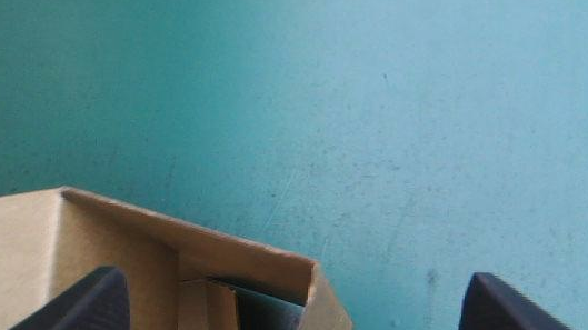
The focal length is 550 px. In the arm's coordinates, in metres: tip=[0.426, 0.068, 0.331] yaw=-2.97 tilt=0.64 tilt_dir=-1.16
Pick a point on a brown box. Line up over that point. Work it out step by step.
Brown box: at (9, 251)
Where the gripper would land: (354, 310)
Gap right in the picture: about -0.119 m
Gap up in the picture: about 0.020 m
Picture right, in the arm's axes = (cos(yaw), sin(yaw)) = (cos(-2.97), sin(-2.97)) = (-0.985, -0.171)
Picture up, in the arm's axes = (-sin(yaw), cos(yaw)) = (0.171, -0.985)
Move = gap right * picture right + gap up * picture up = -0.119 * (-0.985, -0.171) + 0.020 * (0.171, -0.985) = (0.121, 0.001) m
Goal = tip + move = (0.426, 0.068) + (0.121, 0.001) = (0.547, 0.069) m
Length of the move = sqrt(0.121^2 + 0.001^2) = 0.121 m
Already lined up (within 0.02 m)? 0.121 >= 0.02, so no
